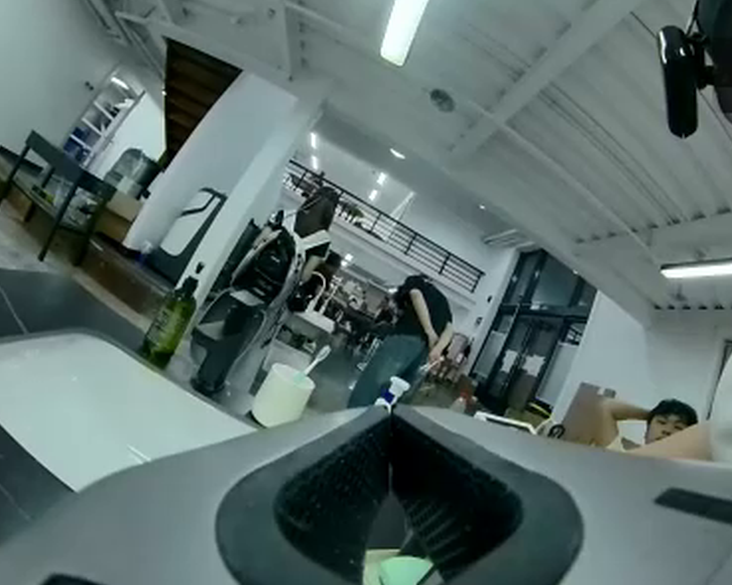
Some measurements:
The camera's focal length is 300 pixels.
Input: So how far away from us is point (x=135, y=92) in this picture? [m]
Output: The z-distance from the camera to point (x=135, y=92) is 3.41 m.
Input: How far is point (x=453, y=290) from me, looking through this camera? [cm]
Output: The camera is separated from point (x=453, y=290) by 486 cm.
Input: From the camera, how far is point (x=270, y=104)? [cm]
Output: Point (x=270, y=104) sits 280 cm from the camera.
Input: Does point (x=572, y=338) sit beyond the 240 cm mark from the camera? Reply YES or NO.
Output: YES.
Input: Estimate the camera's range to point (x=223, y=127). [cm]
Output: From the lens, point (x=223, y=127) is about 273 cm away.
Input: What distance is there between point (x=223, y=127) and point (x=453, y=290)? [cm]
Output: Taking depth into account, point (x=223, y=127) and point (x=453, y=290) are 404 cm apart.
